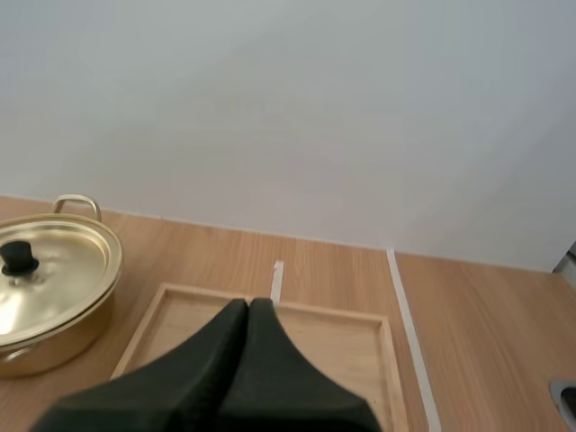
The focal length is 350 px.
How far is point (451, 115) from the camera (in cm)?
41.4
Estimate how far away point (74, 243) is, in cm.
36.6
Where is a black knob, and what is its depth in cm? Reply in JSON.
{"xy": [21, 263], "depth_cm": 31.2}
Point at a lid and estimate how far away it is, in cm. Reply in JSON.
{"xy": [63, 258], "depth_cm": 34.3}
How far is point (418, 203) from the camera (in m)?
0.487
